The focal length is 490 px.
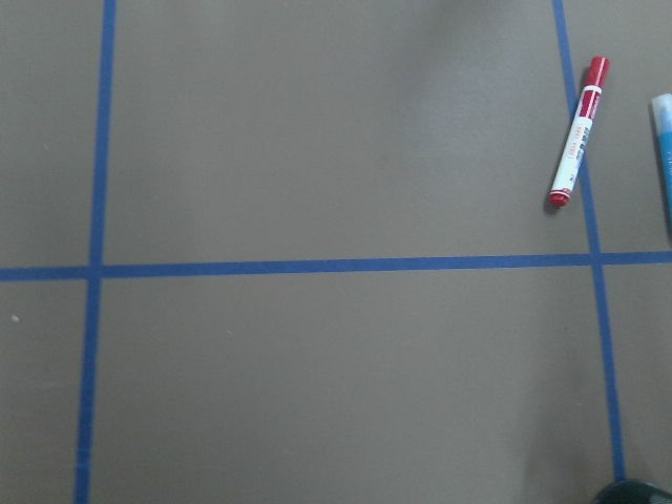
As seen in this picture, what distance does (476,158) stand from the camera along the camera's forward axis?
409 millimetres

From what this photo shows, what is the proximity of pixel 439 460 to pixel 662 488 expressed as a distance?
185 millimetres

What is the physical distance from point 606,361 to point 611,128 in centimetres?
20.3

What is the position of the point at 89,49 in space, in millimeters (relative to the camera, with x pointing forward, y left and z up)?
(383, 194, 161)

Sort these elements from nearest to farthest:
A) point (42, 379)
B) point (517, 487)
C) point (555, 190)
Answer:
point (42, 379) → point (517, 487) → point (555, 190)

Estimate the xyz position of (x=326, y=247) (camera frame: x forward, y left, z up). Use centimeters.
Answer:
(38.1, 0.8, 0.5)

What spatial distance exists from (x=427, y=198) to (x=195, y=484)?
27.6 centimetres

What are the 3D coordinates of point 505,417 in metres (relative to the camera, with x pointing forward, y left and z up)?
(0.377, -0.131, -0.127)

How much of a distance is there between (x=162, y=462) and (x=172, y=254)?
0.148 meters

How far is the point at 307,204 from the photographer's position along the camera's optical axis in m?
0.385

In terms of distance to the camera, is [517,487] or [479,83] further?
[479,83]

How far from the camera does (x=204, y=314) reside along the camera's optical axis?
1.187 feet

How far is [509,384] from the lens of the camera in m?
0.382

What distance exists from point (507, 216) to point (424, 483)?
22.0 cm

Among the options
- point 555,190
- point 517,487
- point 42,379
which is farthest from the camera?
point 555,190

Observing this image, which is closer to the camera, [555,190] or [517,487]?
[517,487]

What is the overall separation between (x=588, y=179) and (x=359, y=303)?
0.228 meters

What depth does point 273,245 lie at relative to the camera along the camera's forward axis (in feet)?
1.235

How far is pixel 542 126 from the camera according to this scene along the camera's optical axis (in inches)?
16.61

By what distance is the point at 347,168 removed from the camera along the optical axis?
15.51 inches

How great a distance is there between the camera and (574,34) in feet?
1.449

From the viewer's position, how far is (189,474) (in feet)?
1.125
